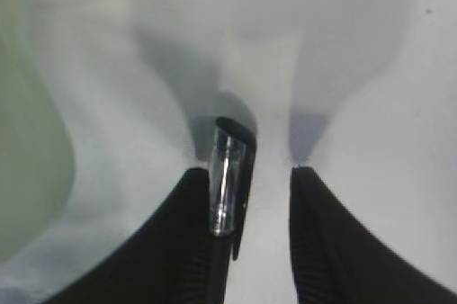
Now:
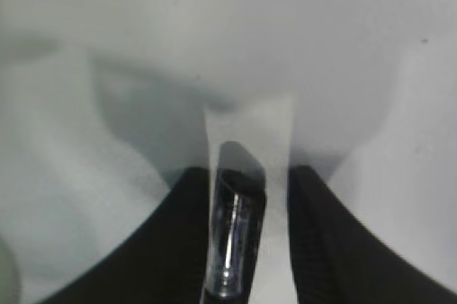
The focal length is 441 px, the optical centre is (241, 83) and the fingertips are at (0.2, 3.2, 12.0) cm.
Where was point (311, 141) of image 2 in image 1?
[306, 98]
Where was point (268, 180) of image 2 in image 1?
[261, 131]
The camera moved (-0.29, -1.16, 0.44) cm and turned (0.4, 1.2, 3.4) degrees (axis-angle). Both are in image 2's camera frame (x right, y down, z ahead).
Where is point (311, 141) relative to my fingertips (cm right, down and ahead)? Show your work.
Match in image 1: (306, 98)
Lens distortion: small
With the camera's turn undone = (306, 98) rotated by (-0.4, -1.2, -3.4) degrees = (297, 97)
Parallax in y = 97 − 141 = -44 px
Pixels from centre = 97 − 83 = 14 px
Depth = (focal length × move down − pixels from centre × move ahead) / parallax = (441 × (-1.16) − 14 × 0.44) / (-44) = (-511.56 − 6.16) / (-44) = -517.72 / (-44) = 11.8 cm
Right of the camera = (x − centre x) × depth / focal length = (311 − 241) × 11.8 / 441 = 1.9 cm
Down from the camera = (y − centre y) × depth / focal length = (141 − 83) × 11.8 / 441 = 1.6 cm
Offset = (right, down, depth) − fingertips = (1.9, 1.6, 11.8) − (0.2, 3.2, 12.0) = (1.7, -1.6, -0.2) cm
Between the fingers? maybe
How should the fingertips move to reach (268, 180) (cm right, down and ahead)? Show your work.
Match in image 1: (261, 131)
Lens distortion: small
With the camera's turn undone = (261, 131) rotated by (-0.4, -1.2, -3.4) degrees = (255, 133)
Parallax in y = 133 − 180 = -47 px
Pixels from centre = 133 − 83 = 50 px
Depth = (focal length × move down − pixels from centre × move ahead) / parallax = (441 × (-1.16) − 50 × 0.44) / (-47) = (-511.56 − 22) / (-47) = -533.56 / (-47) = 11.4 cm
Right of the camera = (x − centre x) × depth / focal length = (268 − 241) × 11.4 / 441 = 0.7 cm
Down from the camera = (y − centre y) × depth / focal length = (180 − 83) × 11.4 / 441 = 2.5 cm
Offset = (right, down, depth) − fingertips = (0.7, 2.5, 11.4) − (0.2, 3.2, 12.0) = (0.5, -0.7, -0.6) cm
Between the fingers? yes
